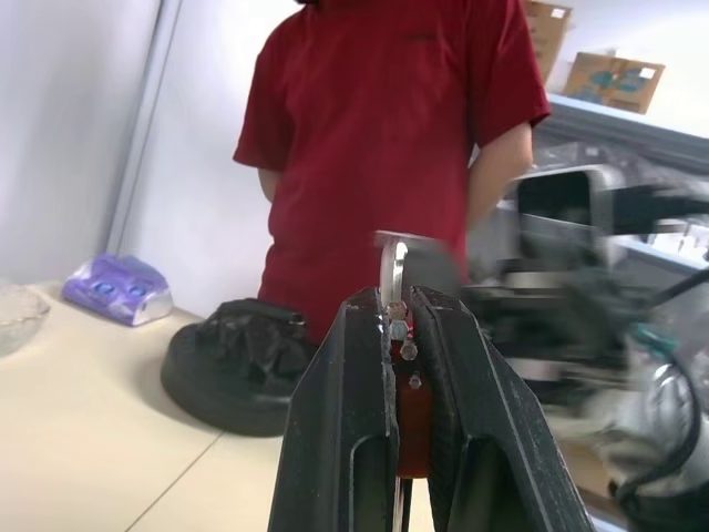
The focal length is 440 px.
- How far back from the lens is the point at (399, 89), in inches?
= 24.7
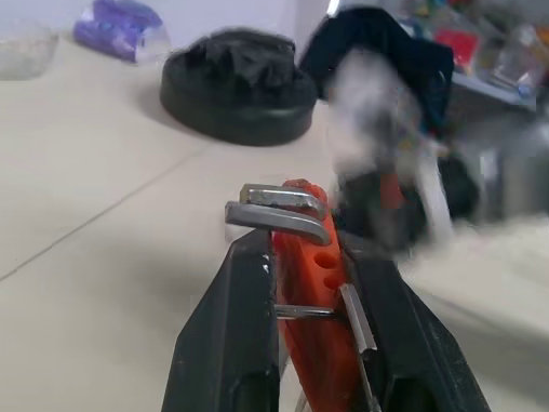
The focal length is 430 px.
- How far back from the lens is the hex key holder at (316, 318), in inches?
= 2.9
